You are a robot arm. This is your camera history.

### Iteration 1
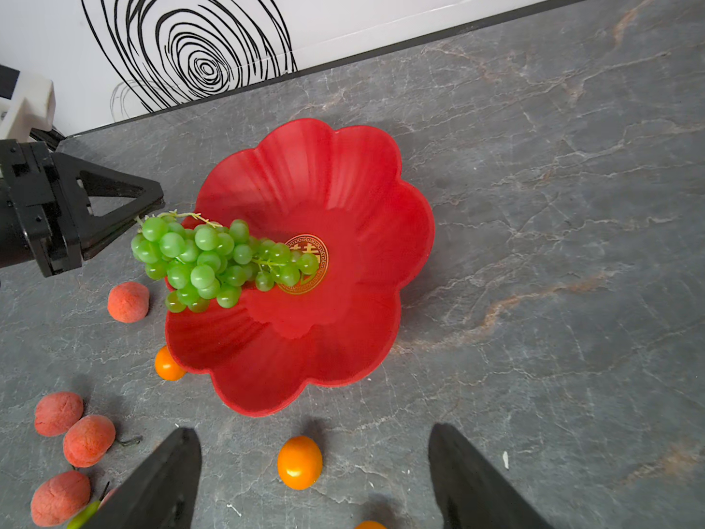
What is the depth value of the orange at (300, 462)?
About 23.0 cm from the camera.
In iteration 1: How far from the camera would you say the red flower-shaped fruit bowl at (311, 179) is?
It's about 33.4 cm away.
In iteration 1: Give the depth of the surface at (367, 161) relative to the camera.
Its depth is about 29.7 cm.

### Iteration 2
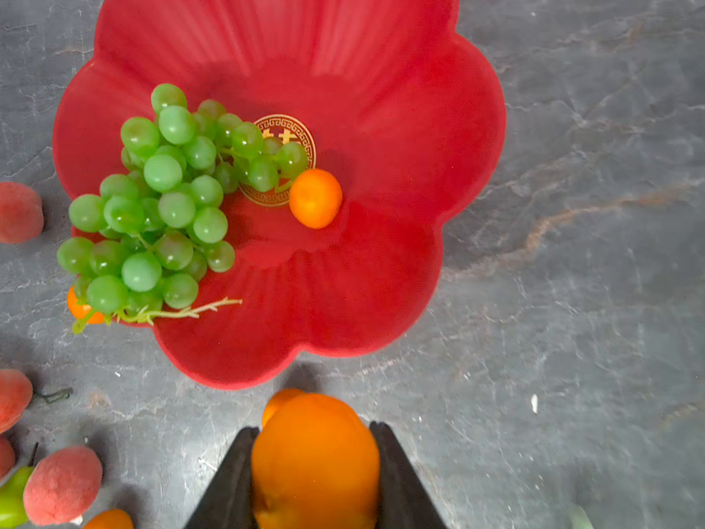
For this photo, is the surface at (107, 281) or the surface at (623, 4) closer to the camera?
the surface at (107, 281)
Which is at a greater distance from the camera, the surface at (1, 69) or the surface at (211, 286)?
The surface at (1, 69) is farther.
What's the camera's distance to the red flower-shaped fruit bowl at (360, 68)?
Estimated at 20.6 cm.

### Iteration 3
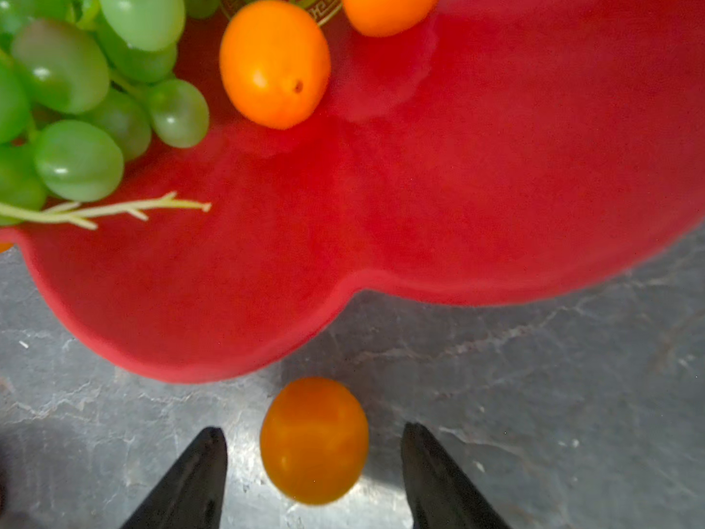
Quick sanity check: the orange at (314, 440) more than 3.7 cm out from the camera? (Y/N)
Y
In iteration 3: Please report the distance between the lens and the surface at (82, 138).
About 6.7 cm.

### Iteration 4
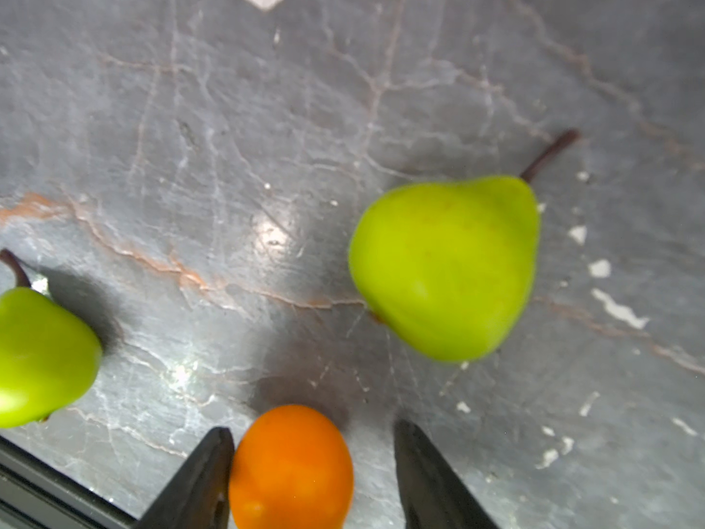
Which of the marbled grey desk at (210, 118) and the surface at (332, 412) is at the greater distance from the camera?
The surface at (332, 412) lies farther out.
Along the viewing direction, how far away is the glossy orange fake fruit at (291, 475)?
Estimated at 7.8 cm.
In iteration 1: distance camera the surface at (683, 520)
The camera is 19.8 cm from the surface at (683, 520).
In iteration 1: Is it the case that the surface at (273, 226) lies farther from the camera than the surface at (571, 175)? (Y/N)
Y
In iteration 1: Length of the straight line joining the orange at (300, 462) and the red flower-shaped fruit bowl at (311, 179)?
23.9 cm or so.
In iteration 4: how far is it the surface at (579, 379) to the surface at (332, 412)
My estimate is 6.4 cm.
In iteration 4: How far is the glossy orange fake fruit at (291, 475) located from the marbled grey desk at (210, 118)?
Around 8.1 cm.
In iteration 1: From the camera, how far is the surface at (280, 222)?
That's 34.4 cm.
